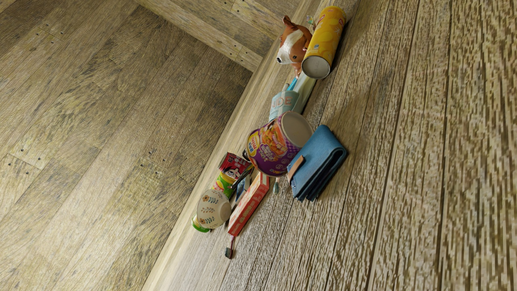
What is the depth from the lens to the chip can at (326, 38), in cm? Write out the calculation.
Edges: (336, 6), (312, 78)
Physical size parallel to the image plane ≈ 18.9 cm
Apparent size = √((336 − 312)² + (78 − 6)²) = 76 px
Focal length ≈ 370 px
Depth = focal length × physical size ÷ apparent size = 370 × 18.9 ÷ 76 = 92.0 cm
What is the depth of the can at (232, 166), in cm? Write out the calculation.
Edges: (222, 157), (244, 171)
Physical size parallel to the image plane ≈ 7.8 cm
Apparent size = √((244 − 222)² + (171 − 157)²) = 26 px
Depth = focal length × physical size ÷ apparent size = 370 × 7.8 ÷ 26 = 111.0 cm
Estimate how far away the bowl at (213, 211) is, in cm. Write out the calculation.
Edges: (212, 189), (212, 229)
Physical size parallel to the image plane ≈ 11.4 cm
Apparent size = 229 − 189 = 40 px
Depth = focal length × physical size ÷ apparent size = 370 × 11.4 ÷ 40 = 105.5 cm
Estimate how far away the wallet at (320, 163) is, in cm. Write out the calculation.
Edges: (337, 139), (293, 196)
Physical size parallel to the image plane ≈ 11.6 cm
Apparent size = √((337 − 293)² + (196 − 139)²) = 72 px
Depth = focal length × physical size ÷ apparent size = 370 × 11.6 ÷ 72 = 59.6 cm
